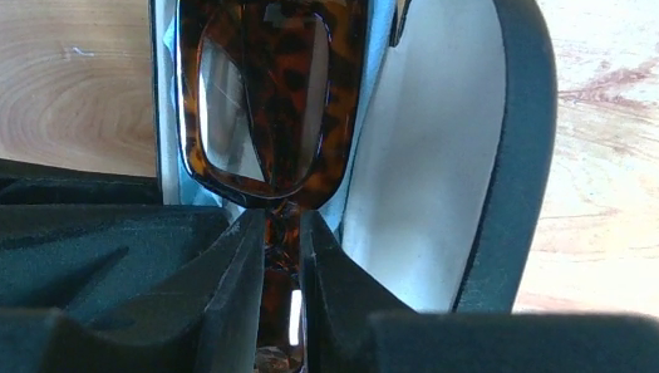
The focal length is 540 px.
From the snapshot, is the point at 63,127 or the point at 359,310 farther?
the point at 63,127

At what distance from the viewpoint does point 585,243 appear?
0.557ft

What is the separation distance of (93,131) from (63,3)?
43 mm

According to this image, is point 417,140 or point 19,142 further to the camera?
point 19,142

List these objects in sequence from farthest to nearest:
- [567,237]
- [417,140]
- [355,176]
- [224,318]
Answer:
[567,237] → [355,176] → [417,140] → [224,318]

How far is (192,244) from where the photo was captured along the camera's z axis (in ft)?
0.531

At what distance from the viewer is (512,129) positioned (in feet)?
0.294

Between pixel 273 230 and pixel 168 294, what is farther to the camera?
pixel 273 230

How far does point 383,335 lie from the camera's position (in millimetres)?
33

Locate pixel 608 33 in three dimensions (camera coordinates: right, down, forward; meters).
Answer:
(0.070, -0.039, 0.137)

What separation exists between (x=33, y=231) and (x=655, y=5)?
158 mm

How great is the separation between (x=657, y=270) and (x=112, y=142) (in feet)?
0.586

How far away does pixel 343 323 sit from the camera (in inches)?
2.99

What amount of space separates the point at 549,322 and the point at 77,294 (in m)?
0.136

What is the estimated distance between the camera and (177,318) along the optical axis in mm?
76

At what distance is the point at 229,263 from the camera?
0.338 ft

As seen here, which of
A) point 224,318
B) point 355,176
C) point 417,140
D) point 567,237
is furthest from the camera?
point 567,237

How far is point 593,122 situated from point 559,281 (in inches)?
2.21

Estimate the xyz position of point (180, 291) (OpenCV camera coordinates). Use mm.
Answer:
(-25, 17, 88)

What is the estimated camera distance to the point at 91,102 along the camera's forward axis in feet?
0.565

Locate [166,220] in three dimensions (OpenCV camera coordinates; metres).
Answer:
(-0.046, 0.009, 0.151)

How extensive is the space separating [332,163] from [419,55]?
0.038m

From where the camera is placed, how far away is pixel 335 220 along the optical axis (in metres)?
0.153
